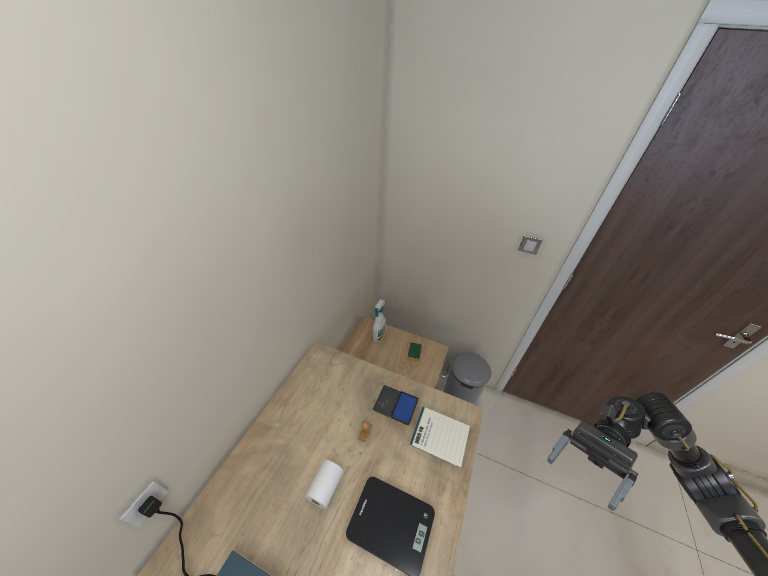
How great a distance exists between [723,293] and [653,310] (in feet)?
0.76

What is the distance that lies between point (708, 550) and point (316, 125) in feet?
8.91

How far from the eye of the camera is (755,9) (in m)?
0.80

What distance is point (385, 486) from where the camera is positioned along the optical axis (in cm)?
92.9

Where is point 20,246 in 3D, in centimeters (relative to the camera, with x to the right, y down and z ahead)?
(-49.7, -5.7, 41.2)

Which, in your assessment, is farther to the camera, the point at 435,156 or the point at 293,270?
the point at 435,156

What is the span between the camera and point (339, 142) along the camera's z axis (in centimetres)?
107.2

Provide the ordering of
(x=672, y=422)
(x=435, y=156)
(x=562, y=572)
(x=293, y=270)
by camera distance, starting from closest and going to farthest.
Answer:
(x=672, y=422)
(x=293, y=270)
(x=435, y=156)
(x=562, y=572)

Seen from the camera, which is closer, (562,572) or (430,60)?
(430,60)

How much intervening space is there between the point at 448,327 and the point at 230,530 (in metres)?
1.50

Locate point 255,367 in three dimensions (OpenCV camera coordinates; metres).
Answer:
(-0.428, 0.265, 1.005)

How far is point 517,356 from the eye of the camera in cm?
189.9

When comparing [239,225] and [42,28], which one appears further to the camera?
[239,225]

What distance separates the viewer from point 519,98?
1125mm

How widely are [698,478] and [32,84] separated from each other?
1444 millimetres

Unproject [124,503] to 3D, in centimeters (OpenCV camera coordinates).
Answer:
(-59.3, 49.2, 68.9)

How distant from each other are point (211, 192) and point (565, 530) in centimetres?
220.7

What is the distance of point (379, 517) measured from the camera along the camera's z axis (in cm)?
87.0

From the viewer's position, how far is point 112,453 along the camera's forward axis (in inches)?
24.64

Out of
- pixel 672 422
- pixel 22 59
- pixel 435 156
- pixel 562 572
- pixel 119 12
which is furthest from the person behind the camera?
pixel 562 572

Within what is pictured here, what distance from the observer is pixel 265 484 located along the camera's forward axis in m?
0.93

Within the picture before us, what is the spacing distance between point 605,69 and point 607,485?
6.896 feet

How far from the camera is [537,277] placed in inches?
60.39
